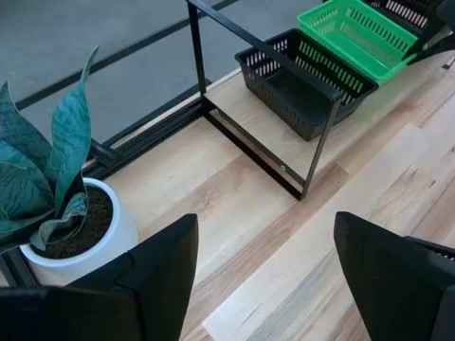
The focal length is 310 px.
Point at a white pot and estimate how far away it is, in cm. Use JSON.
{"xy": [67, 269], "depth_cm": 28.9}
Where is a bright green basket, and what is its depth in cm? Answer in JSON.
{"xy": [360, 34], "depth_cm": 51.2}
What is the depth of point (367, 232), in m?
0.086
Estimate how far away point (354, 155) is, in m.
0.444
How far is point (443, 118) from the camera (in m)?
0.486
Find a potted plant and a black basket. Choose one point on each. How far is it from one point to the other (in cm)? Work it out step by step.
Potted plant: at (12, 192), depth ≈ 21.6 cm
Black basket: at (331, 66), depth ≈ 41.8 cm
Difference across the image ≈ 32.9 cm
Depth difference = 41.8 - 21.6 = 20.2 cm
Total distance = √(difference across the image² + depth difference²) = √(32.9² + 20.2²) = 38.6 cm
